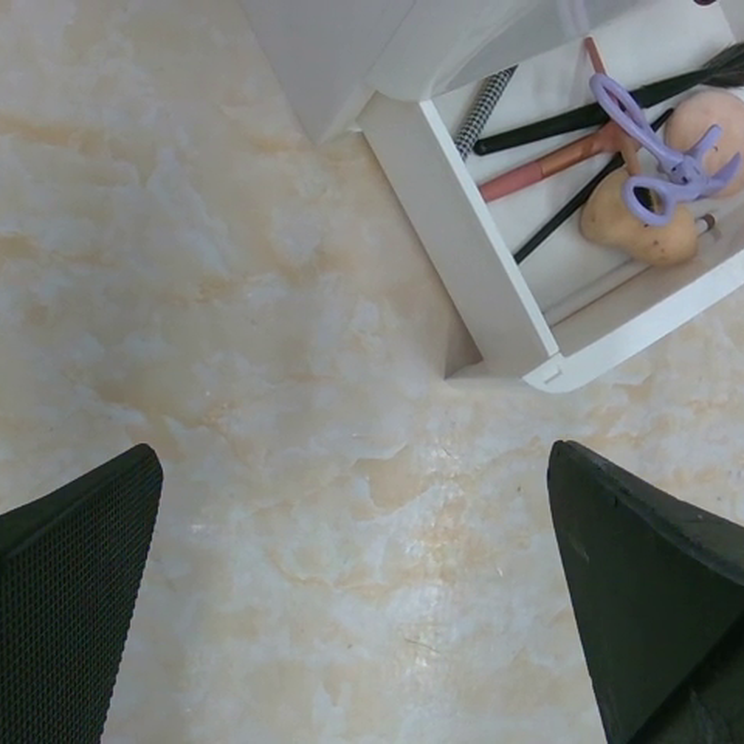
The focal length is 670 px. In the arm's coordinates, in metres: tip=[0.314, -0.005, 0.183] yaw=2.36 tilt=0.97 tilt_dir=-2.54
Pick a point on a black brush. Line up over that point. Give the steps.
Black brush: at (737, 65)
Where the gripper would land: (255, 441)
Gap right in the picture ≈ 0.246 m
Gap up in the picture ≈ 0.199 m
Picture right, in the arm's axes = (cos(yaw), sin(yaw)) = (cos(2.36), sin(2.36)) = (-0.710, 0.704)
Picture up, in the arm's axes = (-sin(yaw), cos(yaw)) = (-0.704, -0.710)
Move = gap right * picture right + gap up * picture up = 0.246 * (-0.710, 0.704) + 0.199 * (-0.704, -0.710) = (-0.315, 0.032) m
New position = tip + move = (0.314, -0.005) + (-0.315, 0.032) = (-0.001, 0.027) m
Length of the move = sqrt((-0.315)^2 + 0.032^2) = 0.317 m
Lined up before moving (within 0.02 m)? 0.317 >= 0.02, so no
